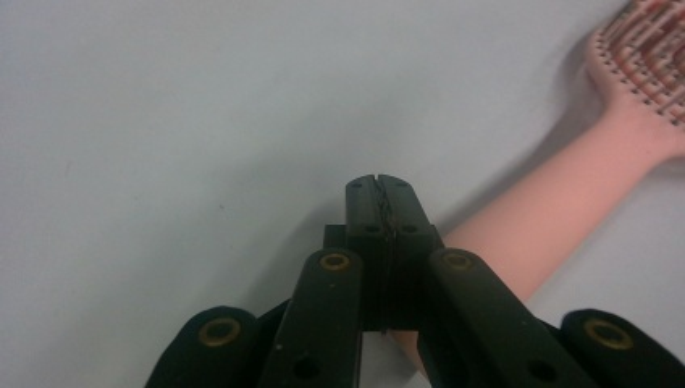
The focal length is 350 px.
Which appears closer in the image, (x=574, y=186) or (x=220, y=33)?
(x=574, y=186)

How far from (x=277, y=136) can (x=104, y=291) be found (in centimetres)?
8.3

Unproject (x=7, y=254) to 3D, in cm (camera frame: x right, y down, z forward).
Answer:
(-12.4, 2.2, 12.9)

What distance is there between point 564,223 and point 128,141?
6.11 inches

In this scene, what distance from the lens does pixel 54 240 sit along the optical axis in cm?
13.0

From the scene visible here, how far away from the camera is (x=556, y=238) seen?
0.089 m

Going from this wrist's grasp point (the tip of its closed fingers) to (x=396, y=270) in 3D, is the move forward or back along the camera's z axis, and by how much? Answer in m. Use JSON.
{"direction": "back", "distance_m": 0.035}

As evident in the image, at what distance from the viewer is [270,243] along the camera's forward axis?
125 mm

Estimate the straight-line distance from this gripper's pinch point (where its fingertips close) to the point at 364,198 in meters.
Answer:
0.023

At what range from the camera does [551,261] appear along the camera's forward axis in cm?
8.9

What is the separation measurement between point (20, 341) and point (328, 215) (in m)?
0.114

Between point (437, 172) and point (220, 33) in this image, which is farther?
point (220, 33)

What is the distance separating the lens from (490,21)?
0.486ft

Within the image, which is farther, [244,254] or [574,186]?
[244,254]

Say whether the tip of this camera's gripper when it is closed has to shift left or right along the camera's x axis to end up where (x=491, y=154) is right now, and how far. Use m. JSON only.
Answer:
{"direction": "right", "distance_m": 0.046}

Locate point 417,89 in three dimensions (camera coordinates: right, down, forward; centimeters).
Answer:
(3.0, -4.2, 14.0)

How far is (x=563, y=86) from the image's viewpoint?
0.449ft

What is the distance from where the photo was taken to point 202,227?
12.8 centimetres

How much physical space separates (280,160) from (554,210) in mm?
92

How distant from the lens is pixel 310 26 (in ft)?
0.501

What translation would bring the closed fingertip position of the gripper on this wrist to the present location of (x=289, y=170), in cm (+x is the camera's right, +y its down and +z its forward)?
(-2.9, -1.6, 1.9)

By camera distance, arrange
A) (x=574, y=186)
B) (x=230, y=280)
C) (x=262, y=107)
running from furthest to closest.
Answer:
(x=262, y=107) → (x=230, y=280) → (x=574, y=186)

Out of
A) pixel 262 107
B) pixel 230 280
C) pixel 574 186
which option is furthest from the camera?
pixel 262 107

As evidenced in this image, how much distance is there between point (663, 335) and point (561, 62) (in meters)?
0.103

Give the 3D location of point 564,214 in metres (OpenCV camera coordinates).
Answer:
(0.057, 0.005, 0.089)

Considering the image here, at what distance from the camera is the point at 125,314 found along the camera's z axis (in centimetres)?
12.0

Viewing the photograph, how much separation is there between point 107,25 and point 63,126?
0.053 meters
